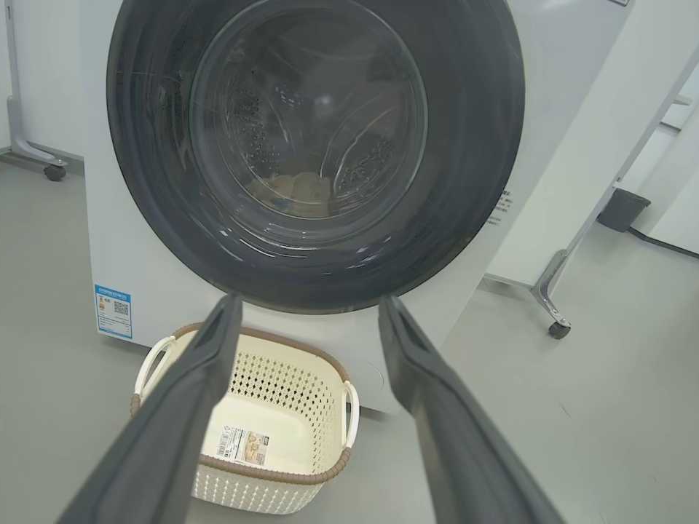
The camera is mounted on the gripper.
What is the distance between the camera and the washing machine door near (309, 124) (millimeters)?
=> 462 mm
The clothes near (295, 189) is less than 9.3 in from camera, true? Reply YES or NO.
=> NO
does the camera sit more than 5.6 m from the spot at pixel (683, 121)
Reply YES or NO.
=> NO
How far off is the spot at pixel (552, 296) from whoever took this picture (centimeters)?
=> 148.3 cm
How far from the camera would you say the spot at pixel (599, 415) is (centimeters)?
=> 93.1 cm
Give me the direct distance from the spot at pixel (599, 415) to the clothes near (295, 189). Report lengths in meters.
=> 0.947 m
